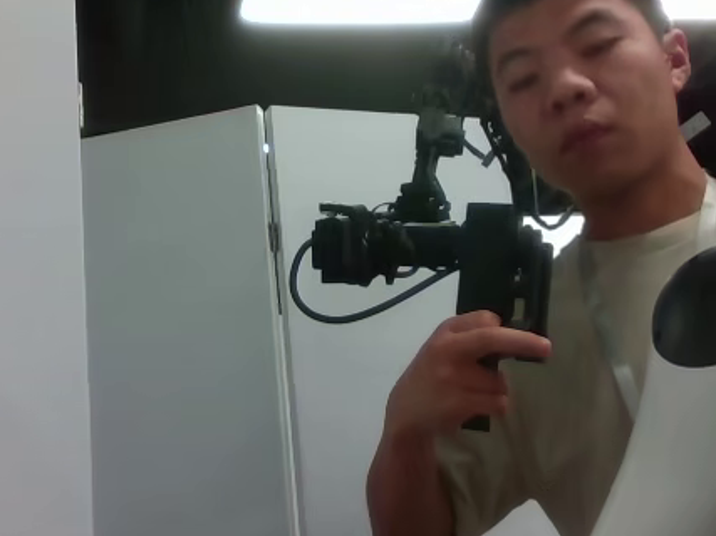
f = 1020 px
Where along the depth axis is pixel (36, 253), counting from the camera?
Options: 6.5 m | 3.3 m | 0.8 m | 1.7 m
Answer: 0.8 m
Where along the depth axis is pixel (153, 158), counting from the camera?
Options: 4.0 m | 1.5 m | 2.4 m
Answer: 1.5 m
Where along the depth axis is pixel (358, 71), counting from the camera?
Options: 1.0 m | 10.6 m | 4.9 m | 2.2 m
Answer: 4.9 m
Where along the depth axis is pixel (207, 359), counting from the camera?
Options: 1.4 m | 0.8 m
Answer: 1.4 m
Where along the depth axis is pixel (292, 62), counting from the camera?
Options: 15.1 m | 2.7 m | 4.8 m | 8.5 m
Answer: 4.8 m
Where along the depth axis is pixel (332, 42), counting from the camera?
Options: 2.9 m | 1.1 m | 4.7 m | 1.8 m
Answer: 4.7 m
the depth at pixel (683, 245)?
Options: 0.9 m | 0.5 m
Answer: 0.9 m
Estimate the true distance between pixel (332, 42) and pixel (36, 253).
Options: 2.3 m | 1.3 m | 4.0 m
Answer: 4.0 m
